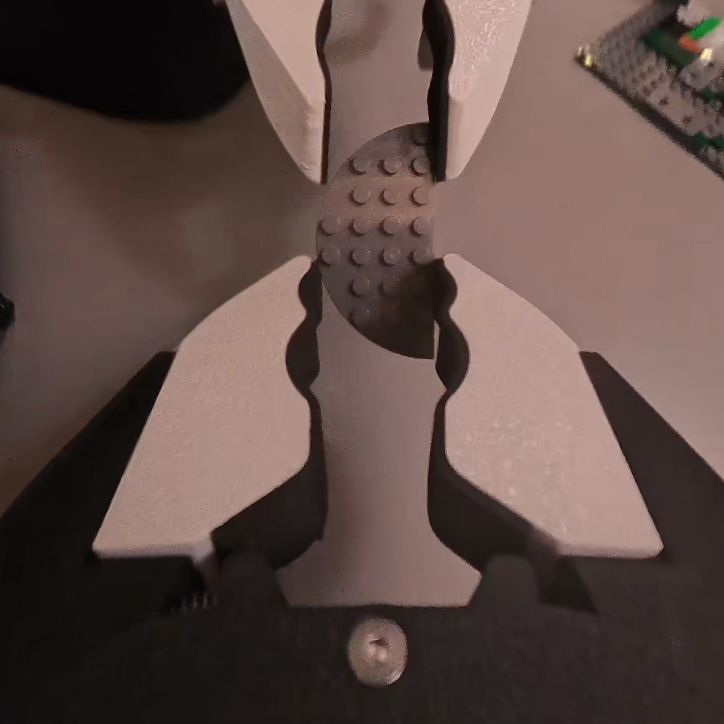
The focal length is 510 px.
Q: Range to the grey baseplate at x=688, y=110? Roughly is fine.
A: 10 inches.
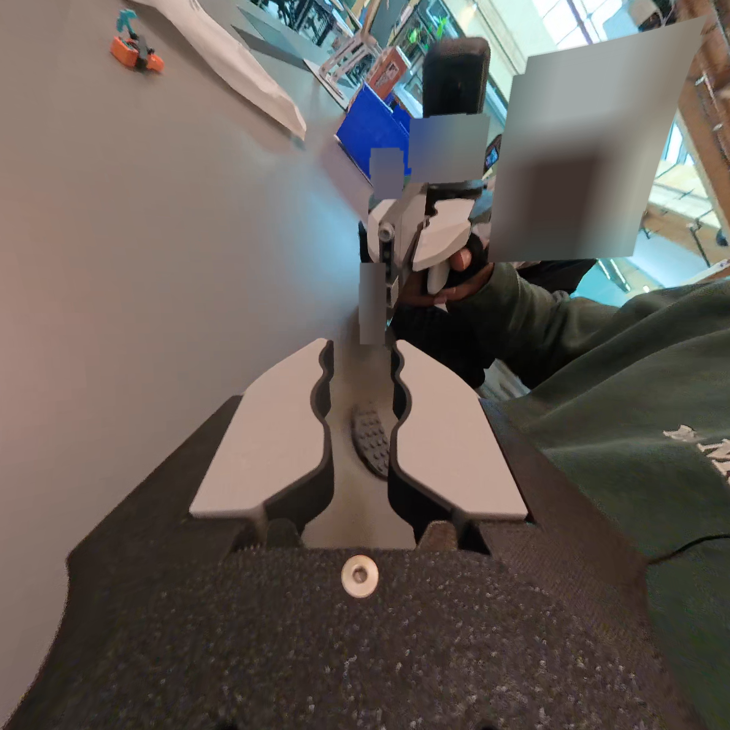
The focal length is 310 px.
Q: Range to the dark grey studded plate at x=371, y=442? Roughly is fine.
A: 9 inches.
